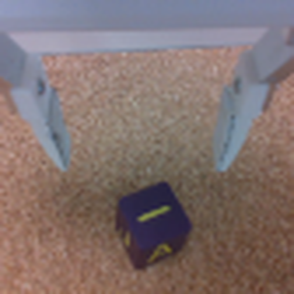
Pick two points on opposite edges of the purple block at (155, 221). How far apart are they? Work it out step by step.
Physical span ≈ 3.7 cm
Opposite edges: (124, 236), (181, 210)
Apparent span = √((181 − 124)² + (236 − 210)²) = 63 px
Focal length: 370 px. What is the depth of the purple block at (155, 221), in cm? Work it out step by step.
Distance from the camera = focal length × physical span / apparent span = 370 × 3.7 / 63 = 21.7 cm
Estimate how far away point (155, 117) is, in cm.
30.7
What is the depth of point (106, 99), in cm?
31.2
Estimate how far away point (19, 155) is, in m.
0.27
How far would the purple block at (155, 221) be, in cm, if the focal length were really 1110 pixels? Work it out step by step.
Distance from the camera = focal length × physical span / apparent span = 1110 × 3.7 / 63 = 65.2 cm
